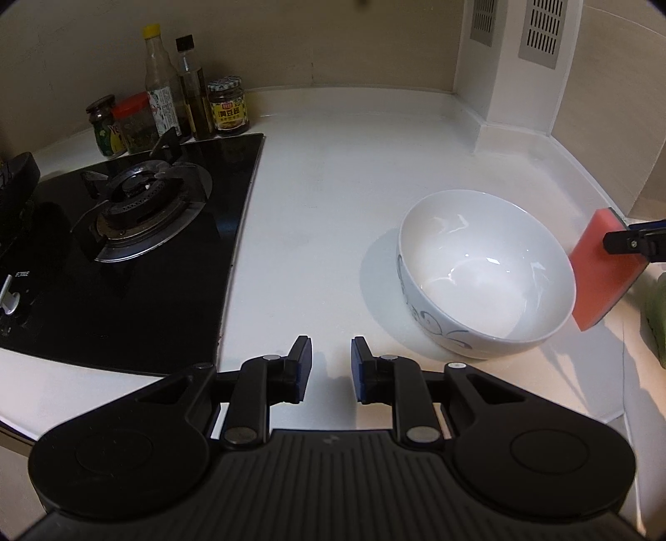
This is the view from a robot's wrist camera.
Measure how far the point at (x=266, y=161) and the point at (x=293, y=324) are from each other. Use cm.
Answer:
27.4
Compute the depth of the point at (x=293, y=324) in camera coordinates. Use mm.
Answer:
261
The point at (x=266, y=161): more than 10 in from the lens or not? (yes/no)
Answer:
yes
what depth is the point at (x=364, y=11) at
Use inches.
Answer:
15.5
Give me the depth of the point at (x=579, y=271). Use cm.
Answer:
24.3
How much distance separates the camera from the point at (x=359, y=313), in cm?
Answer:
26.8
